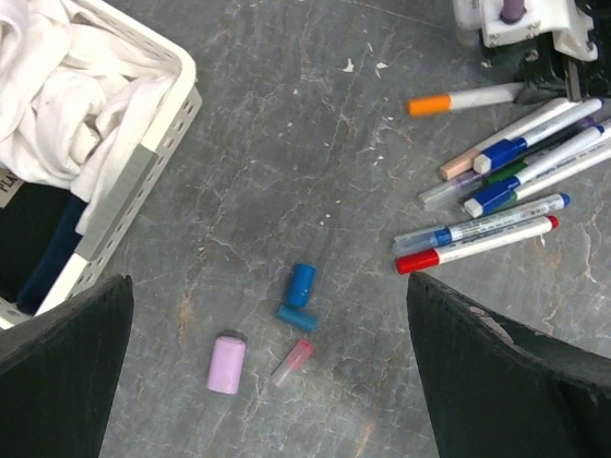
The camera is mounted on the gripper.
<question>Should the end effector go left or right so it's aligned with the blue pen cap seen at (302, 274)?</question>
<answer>right</answer>
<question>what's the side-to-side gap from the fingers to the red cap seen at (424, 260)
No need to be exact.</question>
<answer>12 cm to the right</answer>
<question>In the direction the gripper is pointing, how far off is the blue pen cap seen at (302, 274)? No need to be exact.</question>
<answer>12 cm</answer>
